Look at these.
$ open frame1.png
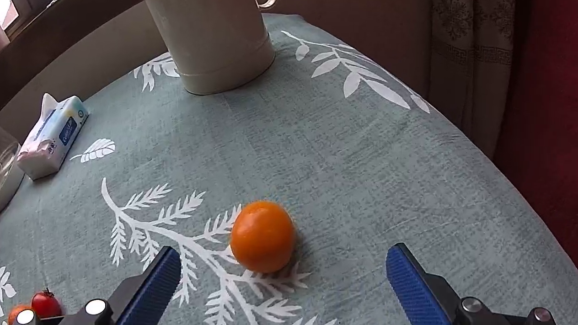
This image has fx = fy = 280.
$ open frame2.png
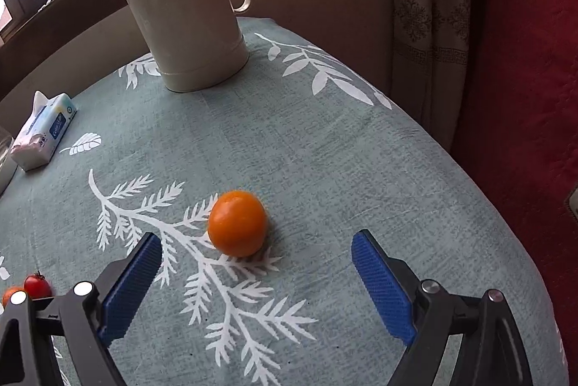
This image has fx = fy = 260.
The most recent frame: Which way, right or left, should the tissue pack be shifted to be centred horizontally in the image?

Right.

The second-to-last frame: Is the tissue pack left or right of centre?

Left.

